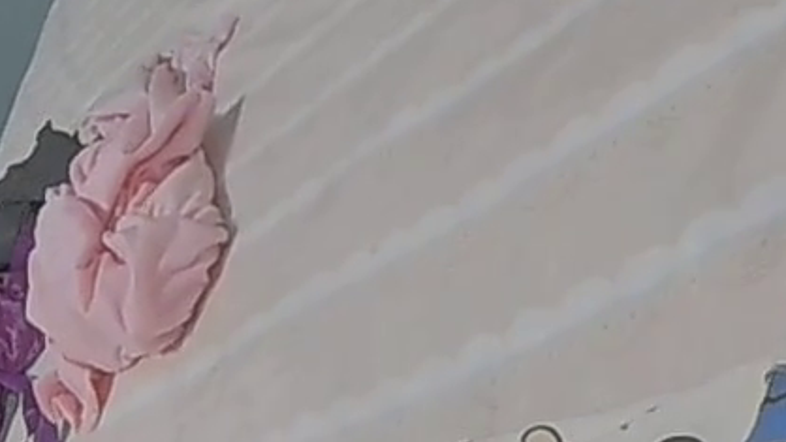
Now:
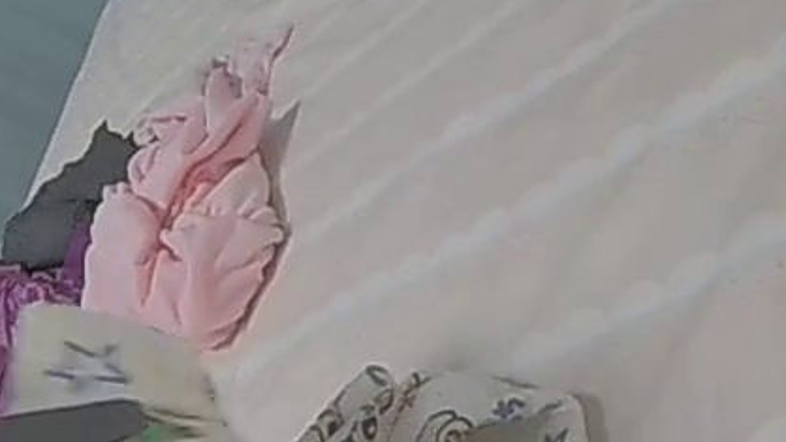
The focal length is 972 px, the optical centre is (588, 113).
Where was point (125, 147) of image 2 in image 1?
[69, 147]
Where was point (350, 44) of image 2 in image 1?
[298, 37]
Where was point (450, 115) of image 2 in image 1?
[398, 108]
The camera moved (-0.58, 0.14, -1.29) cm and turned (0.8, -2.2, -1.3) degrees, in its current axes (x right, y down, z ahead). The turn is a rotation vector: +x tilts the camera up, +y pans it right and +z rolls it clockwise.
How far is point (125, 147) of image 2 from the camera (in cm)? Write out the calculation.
In image 1: (69, 147)
Lens distortion: too large to triangulate
Estimated depth ≈ 85.0 cm
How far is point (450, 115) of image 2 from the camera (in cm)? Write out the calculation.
In image 1: (398, 108)
Lens distortion: small
Without the rotation = (398, 108) rotated by (-0.8, 2.2, 1.3) degrees = (436, 118)
Shift in x = 436 − 450 = -14 px
Pixels from centre = 436 − 588 = -152 px
Depth = (focal length × move right − pixels from centre × move ahead) / shift = (972 × (-0.58) − (-152) × (-1.29)) / (-14) = (-563.76 − 196.08) / (-14) = -759.84 / (-14) = 54.3 cm
